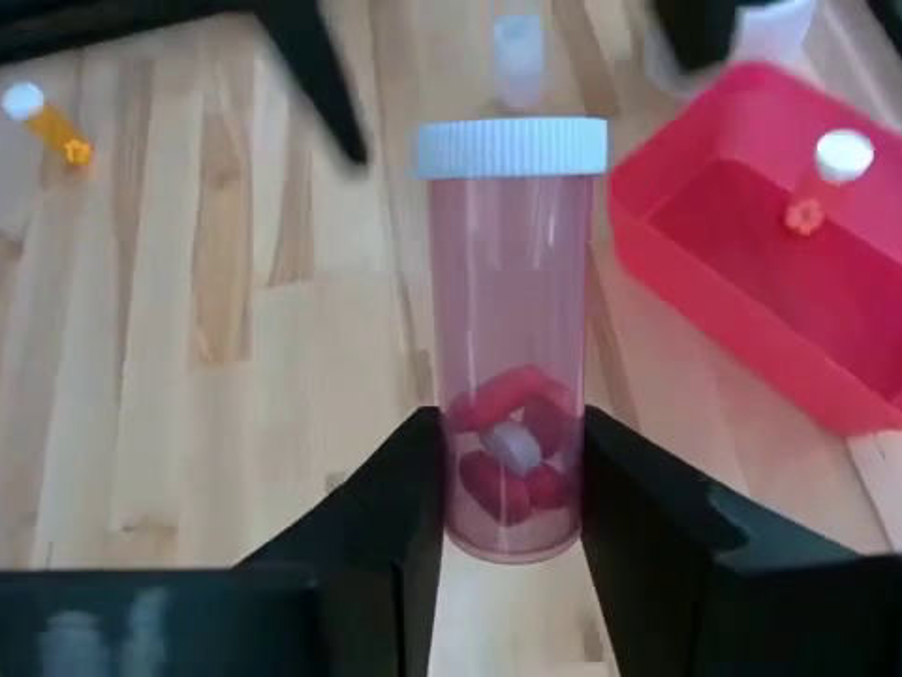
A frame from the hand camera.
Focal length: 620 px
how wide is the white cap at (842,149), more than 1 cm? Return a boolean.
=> True
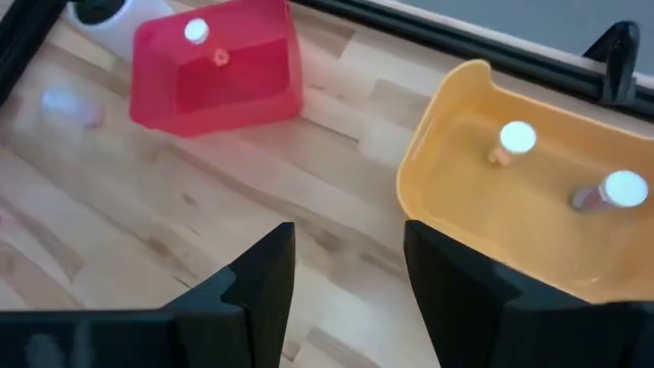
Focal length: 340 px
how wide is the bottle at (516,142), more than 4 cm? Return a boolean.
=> False
